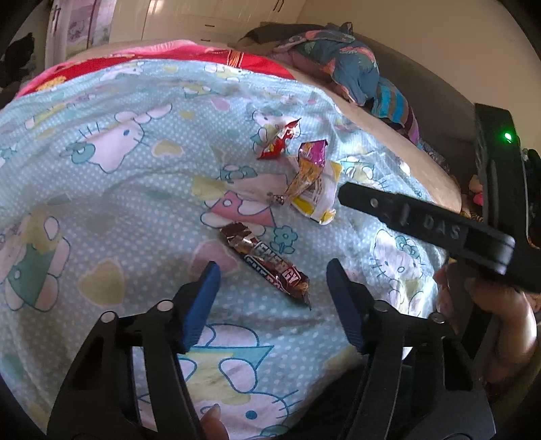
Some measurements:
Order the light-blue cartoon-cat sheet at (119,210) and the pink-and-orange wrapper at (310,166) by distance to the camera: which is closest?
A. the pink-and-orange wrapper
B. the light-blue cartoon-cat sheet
B. the light-blue cartoon-cat sheet

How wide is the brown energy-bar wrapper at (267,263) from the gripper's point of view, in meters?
0.018 meters

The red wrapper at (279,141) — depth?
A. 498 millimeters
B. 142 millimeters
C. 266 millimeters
C. 266 millimeters

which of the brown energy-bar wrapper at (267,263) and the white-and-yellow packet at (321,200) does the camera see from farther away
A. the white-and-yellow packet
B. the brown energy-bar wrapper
A. the white-and-yellow packet

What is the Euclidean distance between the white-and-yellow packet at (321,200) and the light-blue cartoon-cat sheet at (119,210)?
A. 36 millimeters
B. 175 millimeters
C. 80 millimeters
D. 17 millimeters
B. 175 millimeters

